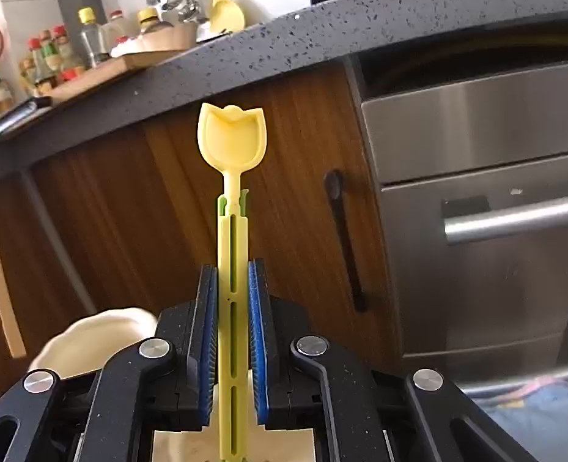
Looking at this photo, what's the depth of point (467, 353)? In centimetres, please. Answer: about 38.7 cm
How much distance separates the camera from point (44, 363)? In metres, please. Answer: about 0.177 m
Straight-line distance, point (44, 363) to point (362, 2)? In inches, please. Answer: about 12.4 in
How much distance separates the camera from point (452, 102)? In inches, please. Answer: about 10.7 in
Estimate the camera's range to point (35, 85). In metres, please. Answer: about 0.693 m
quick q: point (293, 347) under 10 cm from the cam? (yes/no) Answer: yes
